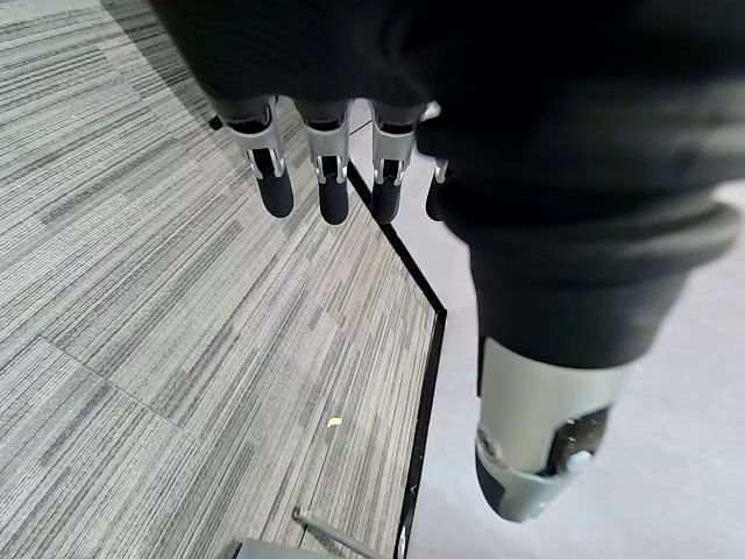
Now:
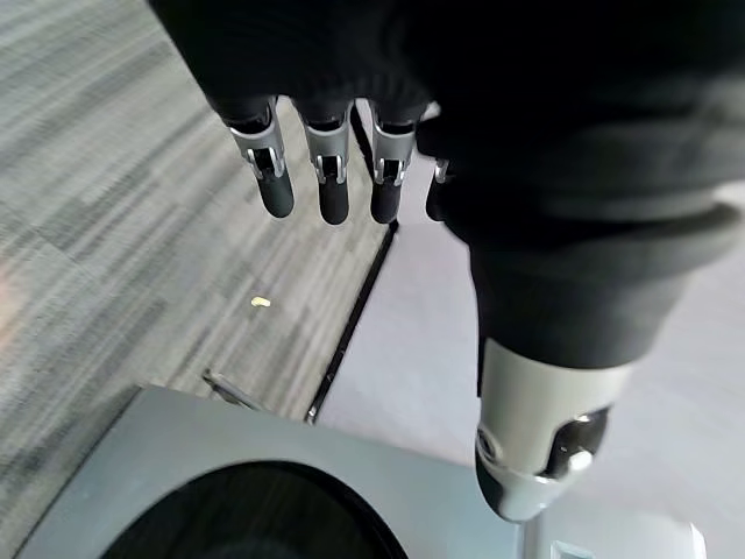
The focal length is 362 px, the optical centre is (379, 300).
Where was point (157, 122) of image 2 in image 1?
[234, 283]
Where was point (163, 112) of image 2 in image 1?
[238, 273]
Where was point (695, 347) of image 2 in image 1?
out of view
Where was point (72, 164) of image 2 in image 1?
[172, 339]
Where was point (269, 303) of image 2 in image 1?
[341, 421]
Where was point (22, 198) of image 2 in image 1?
[135, 380]
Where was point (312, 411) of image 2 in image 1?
[403, 533]
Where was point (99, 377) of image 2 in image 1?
[204, 539]
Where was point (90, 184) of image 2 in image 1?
[187, 352]
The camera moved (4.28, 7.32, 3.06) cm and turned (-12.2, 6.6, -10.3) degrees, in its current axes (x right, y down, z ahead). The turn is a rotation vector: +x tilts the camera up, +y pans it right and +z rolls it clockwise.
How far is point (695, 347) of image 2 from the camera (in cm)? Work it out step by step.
Match in image 1: out of view, so can't triangulate
Depth ≈ 93.3 cm
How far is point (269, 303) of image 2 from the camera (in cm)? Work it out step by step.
Match in image 1: (341, 421)
Lens distortion: small
Corrected for the turn = (341, 421) rotated by (12.2, -6.6, 10.3) degrees = (287, 330)
Disparity in y = 330 − 303 = 27 px
Pixels from centre = 330 − 300 = 30 px
Depth = (focal length × move down − pixels from centre × move ahead) / disparity = (362 × 7.32 − 30 × 3.06) / 27 = (2649.84 − 91.8) / 27 = 2558.04 / 27 = 94.7 cm
